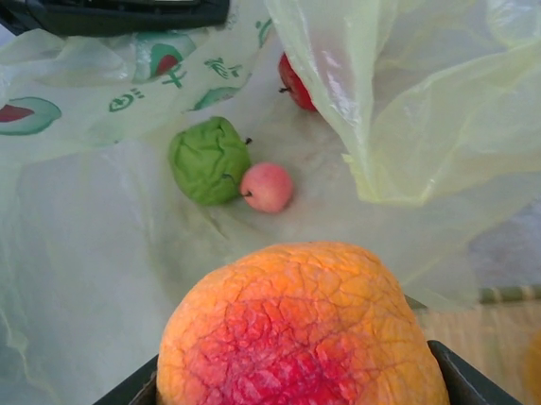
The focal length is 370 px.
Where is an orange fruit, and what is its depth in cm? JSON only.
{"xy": [300, 341], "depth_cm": 6.9}
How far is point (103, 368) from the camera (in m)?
0.29
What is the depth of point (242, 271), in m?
0.08
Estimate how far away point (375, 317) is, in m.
0.07
